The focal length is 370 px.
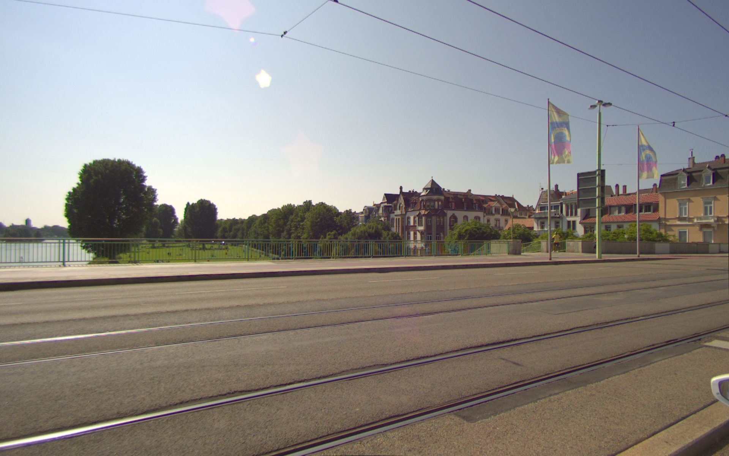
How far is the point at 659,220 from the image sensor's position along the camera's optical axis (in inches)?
2135

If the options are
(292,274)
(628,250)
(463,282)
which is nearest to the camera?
(463,282)

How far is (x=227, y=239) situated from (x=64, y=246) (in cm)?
633

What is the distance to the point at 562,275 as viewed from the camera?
13991mm

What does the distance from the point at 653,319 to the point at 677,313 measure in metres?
0.94

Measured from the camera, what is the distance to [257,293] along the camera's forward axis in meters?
9.15

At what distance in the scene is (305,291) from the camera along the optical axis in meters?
9.63

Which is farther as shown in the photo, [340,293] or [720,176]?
[720,176]

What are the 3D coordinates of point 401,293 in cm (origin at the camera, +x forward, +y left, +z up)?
(840, -76, -136)

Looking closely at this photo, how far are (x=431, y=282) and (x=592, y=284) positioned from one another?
4.57 meters

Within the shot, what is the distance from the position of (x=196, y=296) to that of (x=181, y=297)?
12.4 inches

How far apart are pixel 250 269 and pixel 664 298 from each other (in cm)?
1236

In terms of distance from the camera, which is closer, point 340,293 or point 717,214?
point 340,293

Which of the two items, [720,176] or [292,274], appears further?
[720,176]

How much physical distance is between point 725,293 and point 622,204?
60.2 meters

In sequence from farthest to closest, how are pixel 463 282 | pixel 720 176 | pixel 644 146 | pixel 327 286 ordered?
pixel 720 176
pixel 644 146
pixel 463 282
pixel 327 286

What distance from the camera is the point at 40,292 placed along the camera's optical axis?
935 cm

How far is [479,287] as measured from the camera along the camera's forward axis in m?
9.78

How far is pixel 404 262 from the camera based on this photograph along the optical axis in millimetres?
18260

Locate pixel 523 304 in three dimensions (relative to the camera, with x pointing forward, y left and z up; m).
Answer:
(7.53, -3.14, -1.43)

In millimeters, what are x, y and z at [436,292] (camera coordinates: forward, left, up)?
(8927, -1642, -1425)

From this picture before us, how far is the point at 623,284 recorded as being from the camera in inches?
428

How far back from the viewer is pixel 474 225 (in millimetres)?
73966
